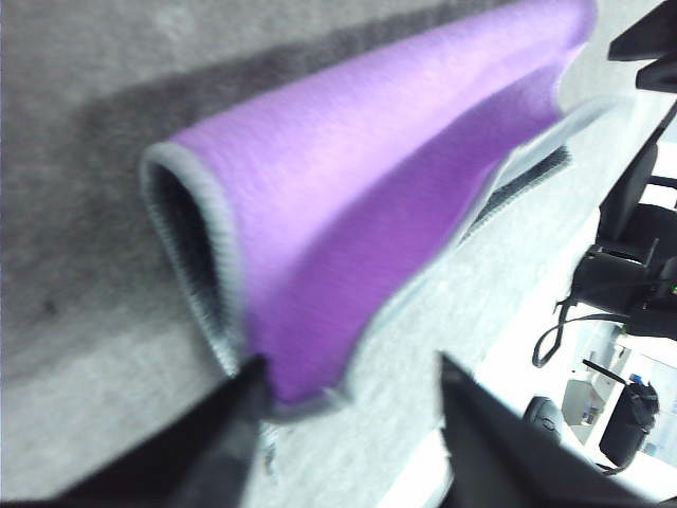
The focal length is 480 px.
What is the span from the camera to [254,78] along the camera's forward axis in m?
0.13

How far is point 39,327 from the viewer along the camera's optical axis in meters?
0.11

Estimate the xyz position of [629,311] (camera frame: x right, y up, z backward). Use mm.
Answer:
(284, -60, -494)

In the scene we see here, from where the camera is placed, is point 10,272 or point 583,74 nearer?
point 10,272

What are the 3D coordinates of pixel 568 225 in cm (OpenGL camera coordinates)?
(19.7, 2.5, -44.0)

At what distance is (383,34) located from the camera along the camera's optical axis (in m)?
0.16

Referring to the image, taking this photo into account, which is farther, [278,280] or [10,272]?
[278,280]

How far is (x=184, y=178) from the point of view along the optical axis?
4.00 inches

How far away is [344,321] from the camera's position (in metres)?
0.15

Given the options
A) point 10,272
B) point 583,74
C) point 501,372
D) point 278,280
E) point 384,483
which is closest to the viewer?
point 10,272

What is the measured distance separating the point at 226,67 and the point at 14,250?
64mm

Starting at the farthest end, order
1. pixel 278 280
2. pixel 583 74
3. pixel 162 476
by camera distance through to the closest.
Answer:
pixel 583 74 > pixel 278 280 > pixel 162 476

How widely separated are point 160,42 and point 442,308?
216 mm

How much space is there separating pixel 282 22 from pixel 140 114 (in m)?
0.05

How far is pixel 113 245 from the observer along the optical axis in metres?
0.12

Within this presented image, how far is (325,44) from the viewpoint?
14.5cm

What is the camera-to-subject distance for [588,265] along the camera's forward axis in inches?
20.56

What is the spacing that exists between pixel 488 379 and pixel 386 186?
296 millimetres

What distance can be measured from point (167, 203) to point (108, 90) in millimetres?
27

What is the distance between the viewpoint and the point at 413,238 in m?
0.18

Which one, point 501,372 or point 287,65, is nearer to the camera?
point 287,65

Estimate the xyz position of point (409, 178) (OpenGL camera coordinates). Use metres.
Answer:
(0.020, 0.027, -0.170)
